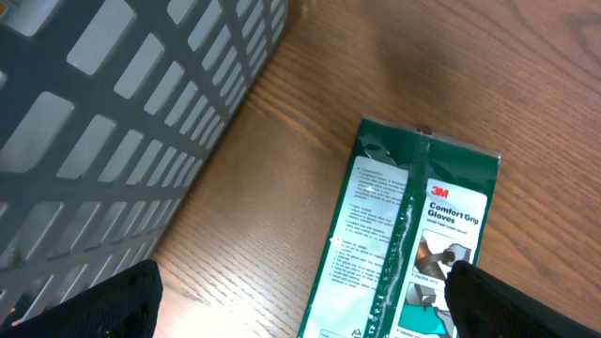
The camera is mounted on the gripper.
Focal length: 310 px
the spot at pixel (219, 82) depth - 0.204m
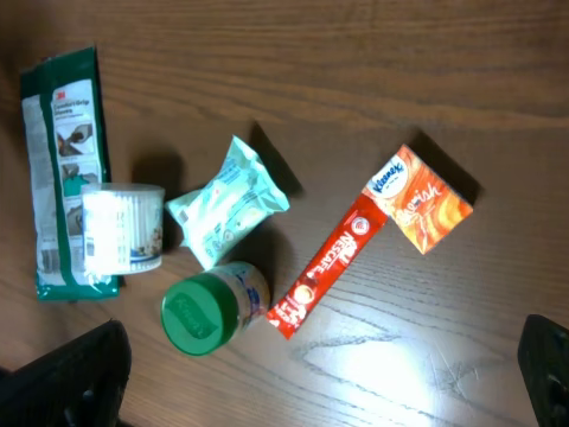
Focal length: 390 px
the spot at pixel (162, 100) depth - 0.432m
